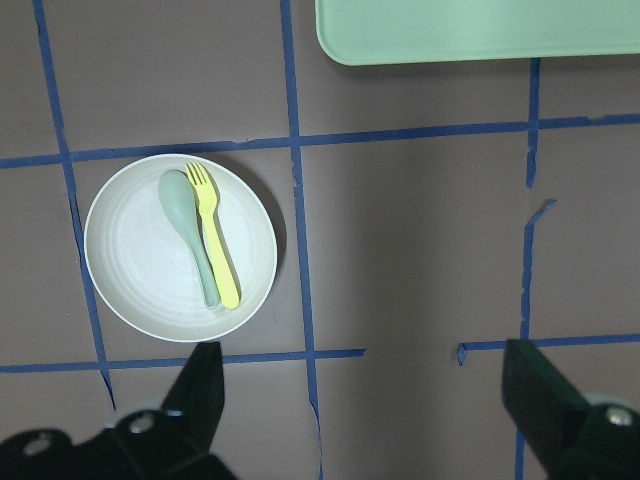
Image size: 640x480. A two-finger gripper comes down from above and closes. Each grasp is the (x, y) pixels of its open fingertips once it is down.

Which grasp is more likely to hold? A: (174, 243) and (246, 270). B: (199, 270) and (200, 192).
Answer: A

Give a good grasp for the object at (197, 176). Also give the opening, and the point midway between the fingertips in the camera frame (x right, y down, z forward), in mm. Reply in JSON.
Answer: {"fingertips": [[163, 243], [237, 220]], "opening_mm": 85, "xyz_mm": [-136, -7, 496]}

